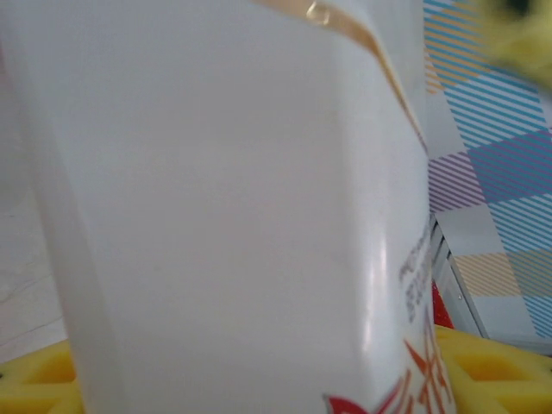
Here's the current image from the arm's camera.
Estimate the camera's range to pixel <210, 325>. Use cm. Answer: That's 6.1 cm.
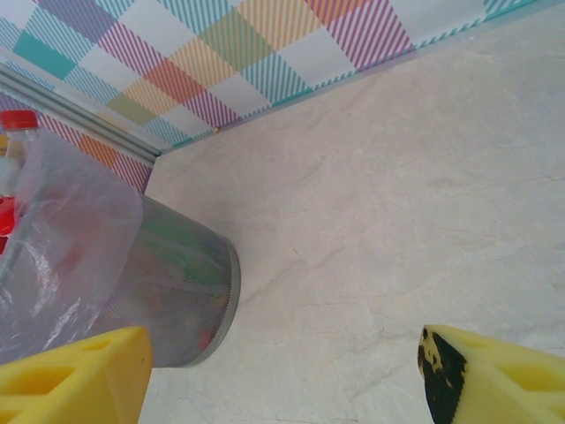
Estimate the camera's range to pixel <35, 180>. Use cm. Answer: That's 30.4 cm.
